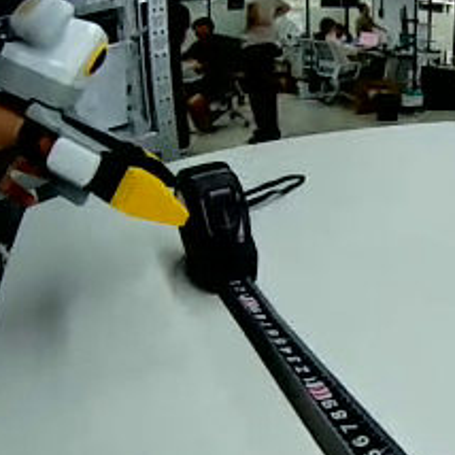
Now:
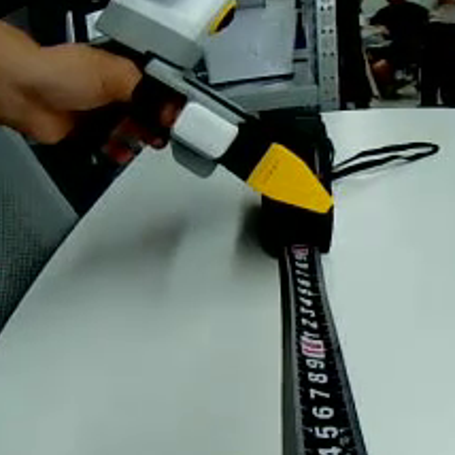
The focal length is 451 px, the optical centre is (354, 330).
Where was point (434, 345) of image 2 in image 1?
[371, 332]
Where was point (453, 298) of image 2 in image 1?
[369, 297]
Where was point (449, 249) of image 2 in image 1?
[349, 262]
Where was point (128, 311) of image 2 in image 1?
[103, 366]
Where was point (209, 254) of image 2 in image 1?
[151, 303]
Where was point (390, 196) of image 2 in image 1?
[275, 228]
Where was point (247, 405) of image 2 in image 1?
[256, 408]
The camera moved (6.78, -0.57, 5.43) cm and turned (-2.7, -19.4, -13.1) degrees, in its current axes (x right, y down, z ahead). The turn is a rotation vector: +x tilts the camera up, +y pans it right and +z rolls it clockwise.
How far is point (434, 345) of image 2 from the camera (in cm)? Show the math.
Same point in image 1: (371, 332)
Lens distortion: small
Corrected for the turn = (371, 332) rotated by (2.7, 19.4, 13.1) degrees = (532, 333)
Shift in x = 532 − 434 = 98 px
Pixels from centre = 532 − 354 = 178 px
Depth = (focal length × move right − pixels from centre × move ahead) / shift = (451 × 6.78 − 178 × 5.43) / 98 = (3057.78 − 966.54) / 98 = 2091.24 / 98 = 21.3 cm
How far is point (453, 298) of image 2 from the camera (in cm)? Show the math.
Same point in image 1: (369, 297)
Lens distortion: small
Corrected for the turn = (369, 297) rotated by (2.7, 19.4, 13.1) degrees = (539, 295)
Shift in x = 539 − 453 = 86 px
Pixels from centre = 539 − 354 = 185 px
Depth = (focal length × move right − pixels from centre × move ahead) / shift = (451 × 6.78 − 185 × 5.43) / 86 = (3057.78 − 1004.55) / 86 = 2053.23 / 86 = 23.9 cm
